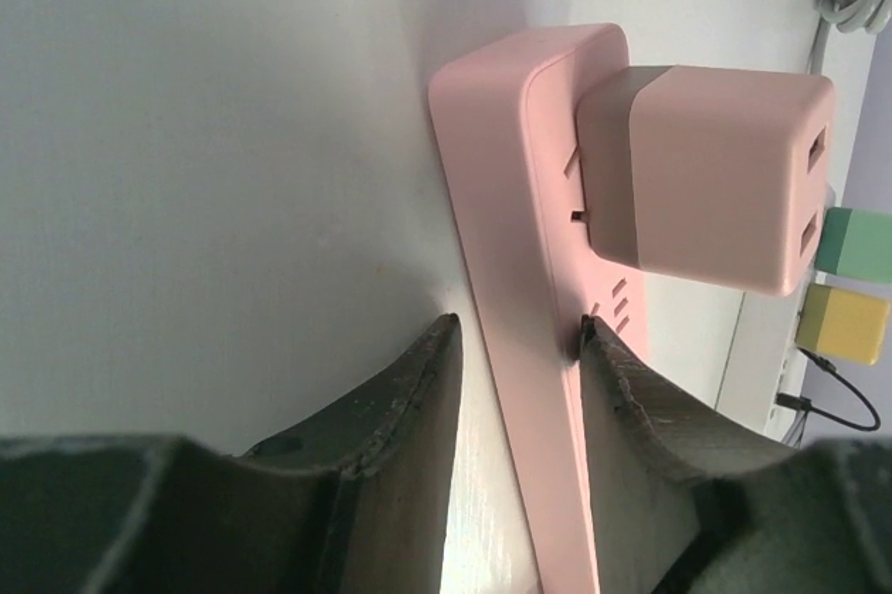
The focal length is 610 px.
Query: Would you say the pink plug adapter at pixel (704, 139) is wider than 3 cm? Format: JSON
Result: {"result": true}
Query: Not the pixel distance, the real one: how far is the pink power strip at pixel (506, 91) from the pink plug adapter at pixel (704, 139)? Use cm. Format: JSON
Result: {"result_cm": 3.8}
